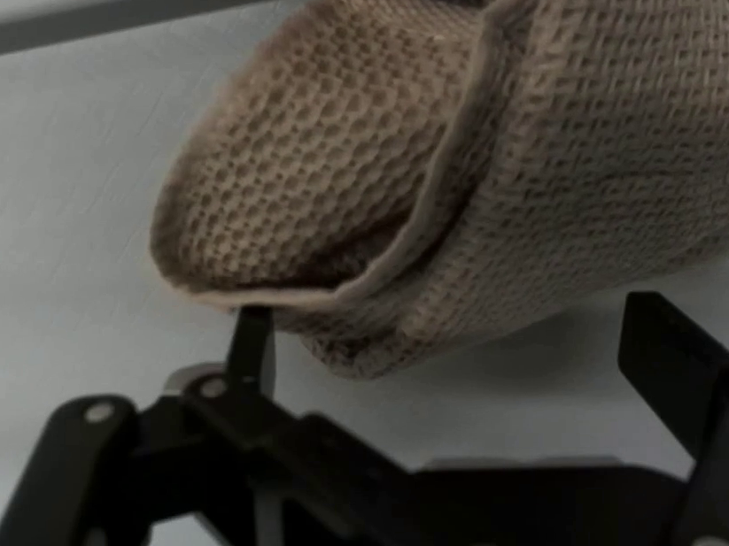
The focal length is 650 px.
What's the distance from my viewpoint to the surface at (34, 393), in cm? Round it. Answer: 24 centimeters
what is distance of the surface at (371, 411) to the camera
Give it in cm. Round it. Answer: 26 centimeters
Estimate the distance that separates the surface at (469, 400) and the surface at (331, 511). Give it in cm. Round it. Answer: 19 centimeters
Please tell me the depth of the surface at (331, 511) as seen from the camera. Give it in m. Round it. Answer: 0.08 meters
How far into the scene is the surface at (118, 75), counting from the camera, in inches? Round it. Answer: 8 inches
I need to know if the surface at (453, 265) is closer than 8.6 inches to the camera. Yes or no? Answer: yes
